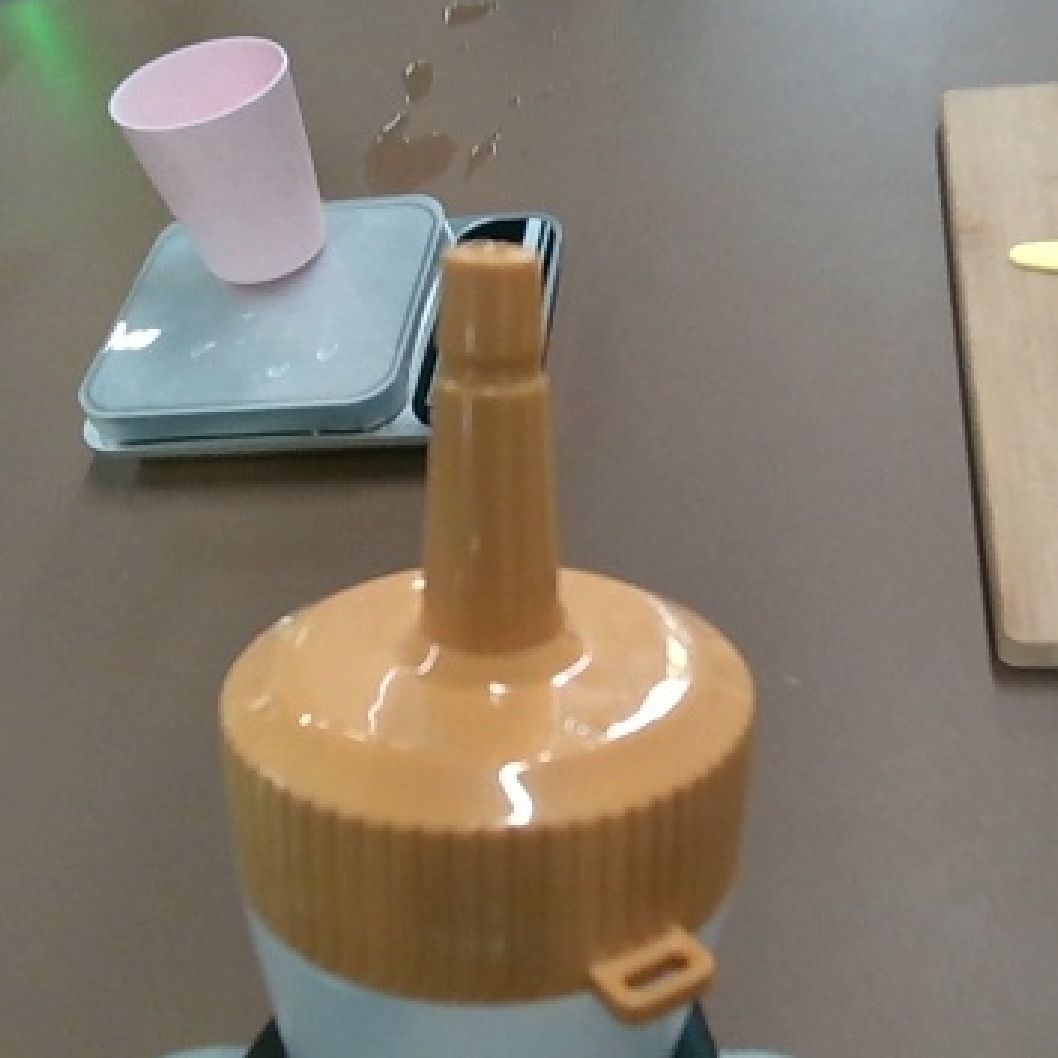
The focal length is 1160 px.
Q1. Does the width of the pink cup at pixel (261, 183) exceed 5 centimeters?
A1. yes

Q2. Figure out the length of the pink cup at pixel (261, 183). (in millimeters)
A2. Looks like 103 millimeters.

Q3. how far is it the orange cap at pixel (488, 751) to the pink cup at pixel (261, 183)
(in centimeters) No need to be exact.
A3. That's roughly 45 centimeters.

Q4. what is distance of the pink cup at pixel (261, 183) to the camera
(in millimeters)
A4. 481 millimeters, roughly.

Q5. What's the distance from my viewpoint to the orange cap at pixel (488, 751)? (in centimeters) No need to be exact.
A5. It's roughly 9 centimeters from the lens.

